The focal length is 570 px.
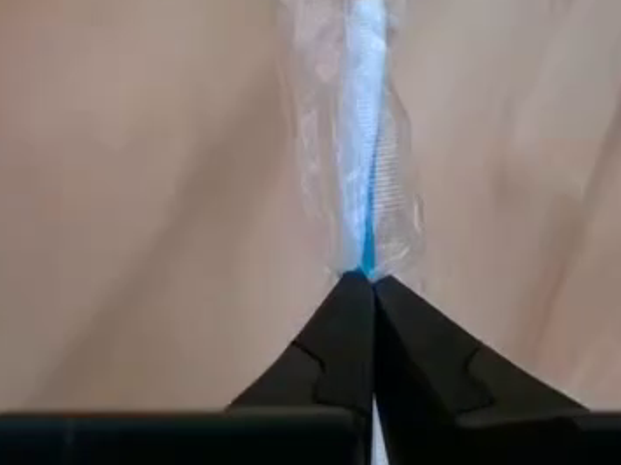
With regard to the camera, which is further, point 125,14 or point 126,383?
point 125,14

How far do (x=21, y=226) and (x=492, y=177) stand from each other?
166 millimetres

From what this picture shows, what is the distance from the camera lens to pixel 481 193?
218 mm

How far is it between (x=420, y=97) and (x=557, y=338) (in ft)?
0.347

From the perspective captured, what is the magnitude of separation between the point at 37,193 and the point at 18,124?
0.022m

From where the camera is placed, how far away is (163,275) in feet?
0.568

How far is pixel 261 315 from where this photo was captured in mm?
180

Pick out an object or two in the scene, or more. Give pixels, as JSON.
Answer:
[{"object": "wrapped toothbrush", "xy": [366, 261]}]

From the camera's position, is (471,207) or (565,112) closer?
(471,207)

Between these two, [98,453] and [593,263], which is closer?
[98,453]

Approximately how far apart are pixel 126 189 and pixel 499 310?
0.449 feet

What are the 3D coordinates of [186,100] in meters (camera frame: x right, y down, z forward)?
(-0.042, -0.044, 0.188)

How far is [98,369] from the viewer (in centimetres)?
16.2

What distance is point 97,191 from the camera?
173 millimetres

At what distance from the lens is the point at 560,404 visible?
6.0 cm

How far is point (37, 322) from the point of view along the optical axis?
160 mm

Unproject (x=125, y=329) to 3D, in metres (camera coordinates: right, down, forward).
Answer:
(-0.054, 0.028, 0.166)

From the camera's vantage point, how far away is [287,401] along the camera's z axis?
62mm
